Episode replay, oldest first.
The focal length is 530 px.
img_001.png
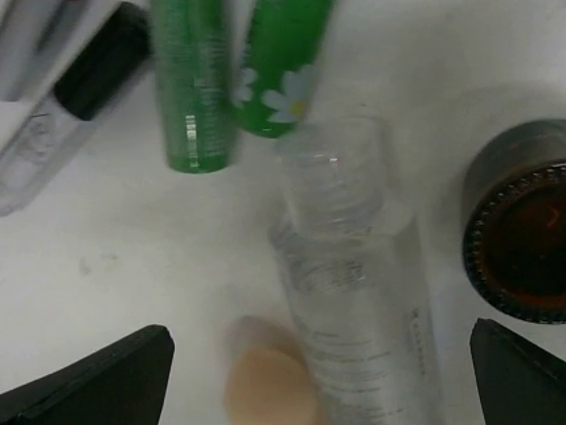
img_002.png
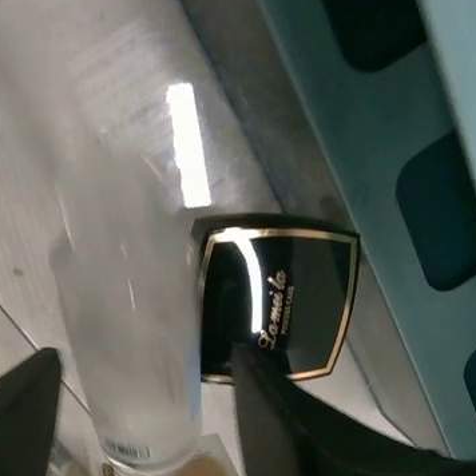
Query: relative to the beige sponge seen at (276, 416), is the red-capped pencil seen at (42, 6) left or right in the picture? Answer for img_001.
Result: left
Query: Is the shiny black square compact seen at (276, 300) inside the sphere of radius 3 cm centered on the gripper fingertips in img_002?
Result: no
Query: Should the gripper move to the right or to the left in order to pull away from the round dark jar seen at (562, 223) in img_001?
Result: left
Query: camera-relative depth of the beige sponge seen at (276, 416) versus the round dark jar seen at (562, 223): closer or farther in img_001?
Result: farther
